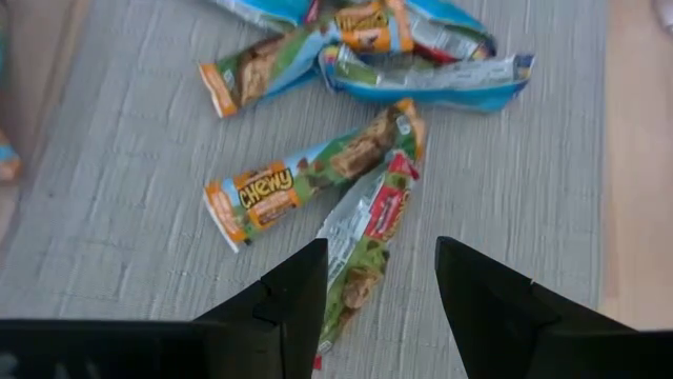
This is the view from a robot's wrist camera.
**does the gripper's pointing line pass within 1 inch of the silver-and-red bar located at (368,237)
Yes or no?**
no

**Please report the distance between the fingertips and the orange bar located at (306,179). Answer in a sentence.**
It's 3.7 inches.

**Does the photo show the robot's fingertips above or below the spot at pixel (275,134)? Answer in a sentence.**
In the photo, the robot's fingertips are below the spot at pixel (275,134).

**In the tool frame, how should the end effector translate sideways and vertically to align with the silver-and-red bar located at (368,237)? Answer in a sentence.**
Move the gripper 0.2 inches to the right and 1.4 inches down.

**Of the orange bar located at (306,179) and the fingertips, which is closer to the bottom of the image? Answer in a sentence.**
The fingertips are nearer the bottom of the image than the orange bar located at (306,179).

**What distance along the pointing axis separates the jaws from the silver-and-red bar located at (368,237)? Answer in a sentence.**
I'd say 3.1 inches.

